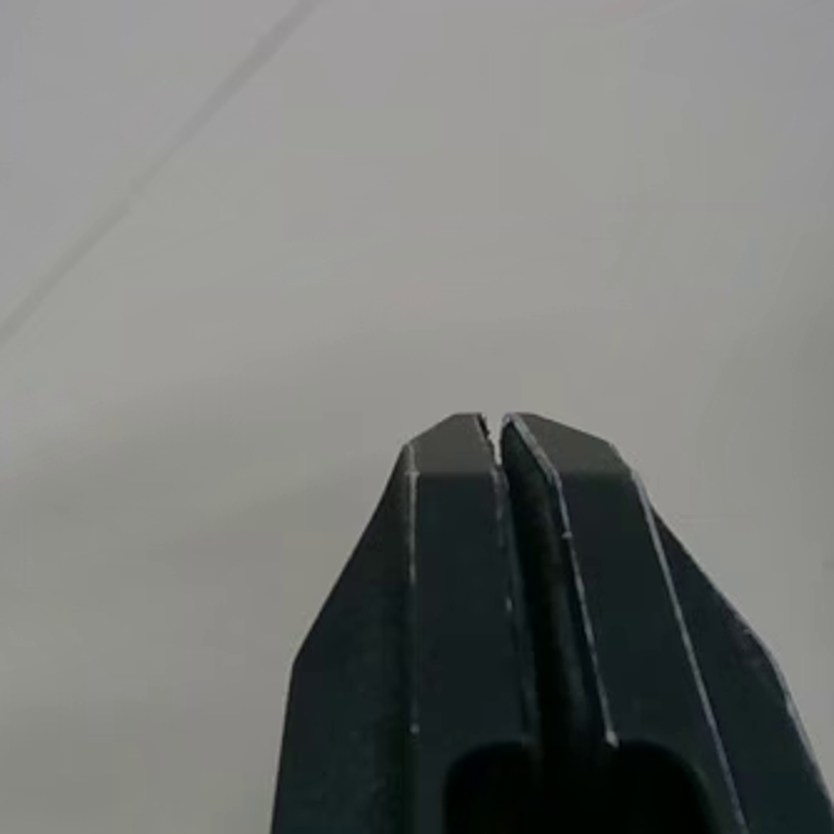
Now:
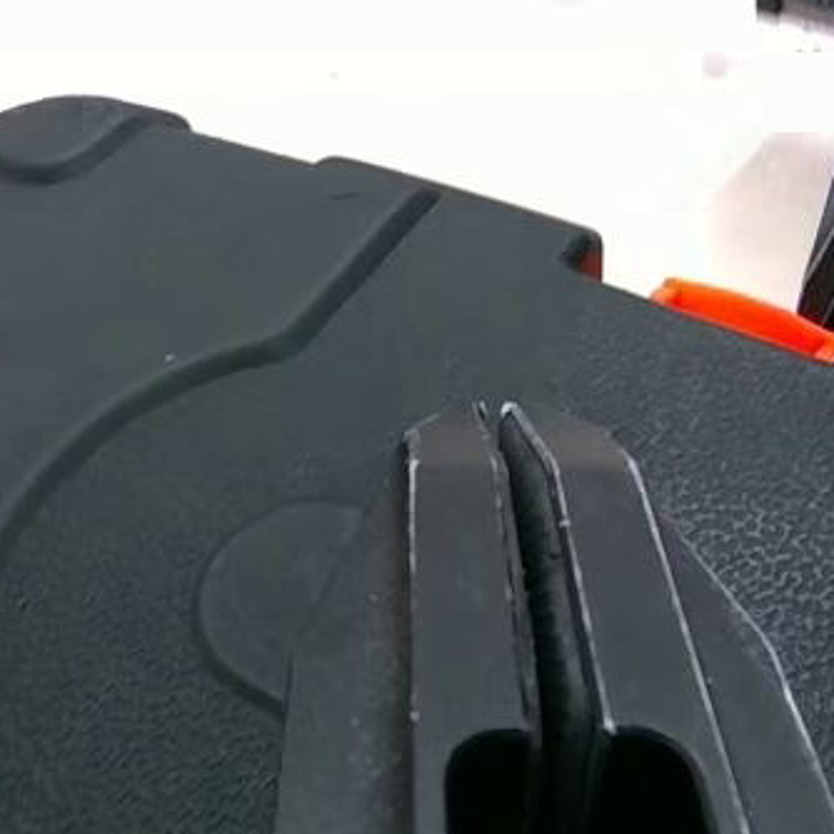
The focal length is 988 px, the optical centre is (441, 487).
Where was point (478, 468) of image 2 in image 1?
moved
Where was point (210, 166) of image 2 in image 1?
out of view
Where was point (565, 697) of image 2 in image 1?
on the gripper
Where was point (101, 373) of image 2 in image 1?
out of view
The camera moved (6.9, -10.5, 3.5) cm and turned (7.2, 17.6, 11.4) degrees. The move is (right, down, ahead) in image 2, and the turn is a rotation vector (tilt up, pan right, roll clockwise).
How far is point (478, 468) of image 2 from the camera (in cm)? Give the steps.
Same point in image 1: it moved, so can't triangulate
Depth by eye ~ 7.6 cm
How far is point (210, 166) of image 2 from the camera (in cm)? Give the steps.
Same point in image 1: out of view, so can't triangulate
Depth by eye ~ 17.4 cm
